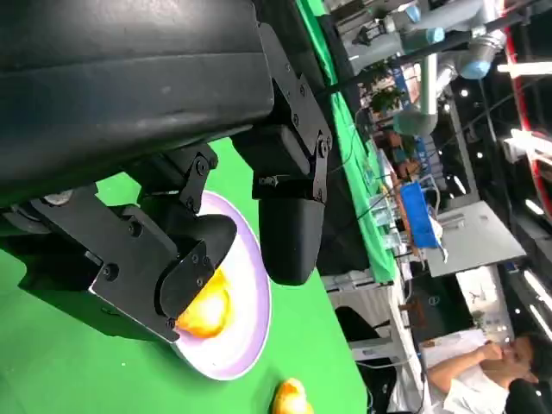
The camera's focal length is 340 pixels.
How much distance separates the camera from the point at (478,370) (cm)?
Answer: 135.0cm
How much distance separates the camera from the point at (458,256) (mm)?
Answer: 1442mm
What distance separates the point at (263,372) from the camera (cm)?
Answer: 41.6cm
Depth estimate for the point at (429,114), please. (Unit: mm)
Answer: 1580mm
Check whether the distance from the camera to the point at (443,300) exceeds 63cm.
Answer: Yes
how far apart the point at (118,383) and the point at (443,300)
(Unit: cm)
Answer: 148.2cm
